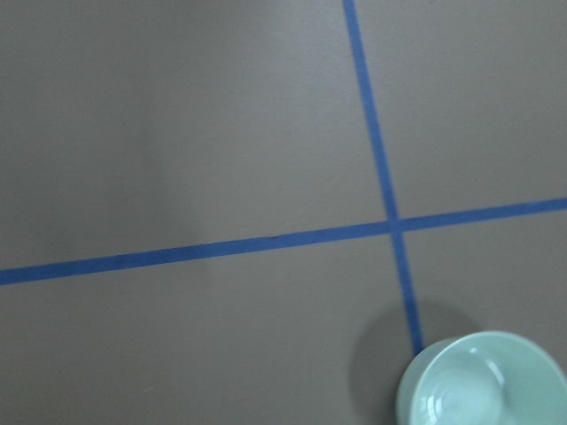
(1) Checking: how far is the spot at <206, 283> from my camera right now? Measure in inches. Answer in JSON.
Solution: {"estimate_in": 11.4}
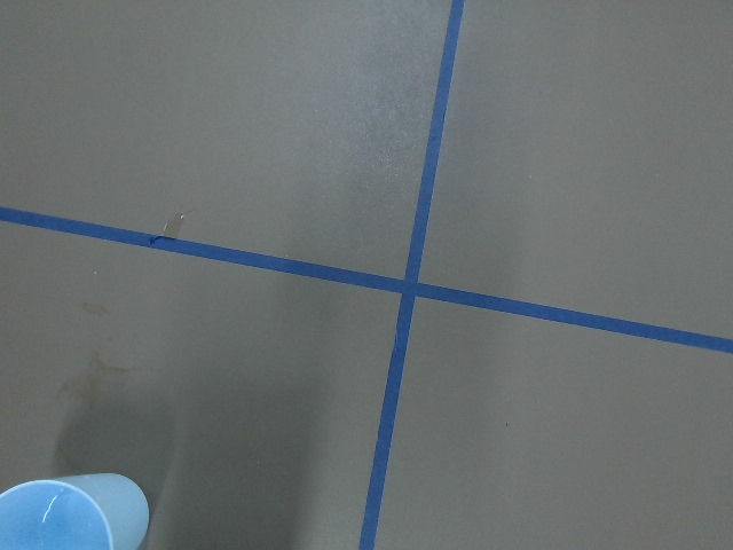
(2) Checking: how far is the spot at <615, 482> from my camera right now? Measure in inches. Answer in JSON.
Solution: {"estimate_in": 14.8}
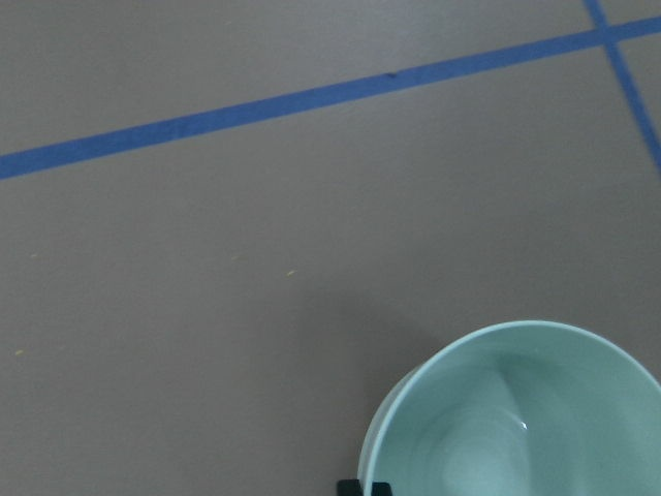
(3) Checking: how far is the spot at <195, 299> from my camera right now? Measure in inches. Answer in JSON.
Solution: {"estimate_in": 8.0}
